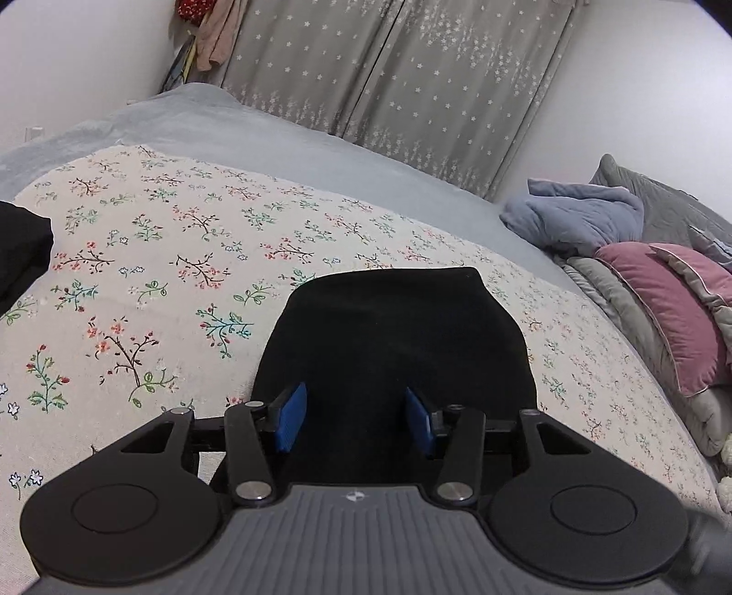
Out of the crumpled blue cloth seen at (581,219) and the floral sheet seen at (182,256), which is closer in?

The floral sheet

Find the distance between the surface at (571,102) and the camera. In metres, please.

Approx. 1.638 metres

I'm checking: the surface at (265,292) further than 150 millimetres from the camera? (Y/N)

Y

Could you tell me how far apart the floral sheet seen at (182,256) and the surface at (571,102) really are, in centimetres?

Approx. 253.8 centimetres

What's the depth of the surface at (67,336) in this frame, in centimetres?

Approx. 16.3 centimetres

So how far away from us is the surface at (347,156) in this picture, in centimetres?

Approx. 88.4 centimetres

